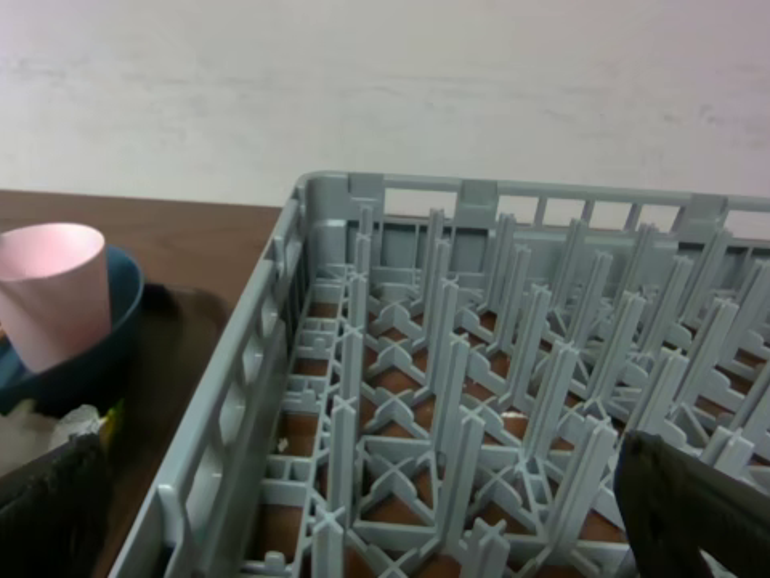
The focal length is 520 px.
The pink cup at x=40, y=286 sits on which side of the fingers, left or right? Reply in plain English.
Compared with the jaws, the pink cup at x=40, y=286 is off to the left.
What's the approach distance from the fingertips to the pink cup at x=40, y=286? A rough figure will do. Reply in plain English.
Depth-wise, along the approach, the pink cup at x=40, y=286 lies in front of the fingers by 20 cm.
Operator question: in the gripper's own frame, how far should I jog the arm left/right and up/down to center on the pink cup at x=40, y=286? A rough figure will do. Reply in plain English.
Aligning the claw with the pink cup at x=40, y=286 in the gripper frame takes 18 cm to the left and 5 cm down.
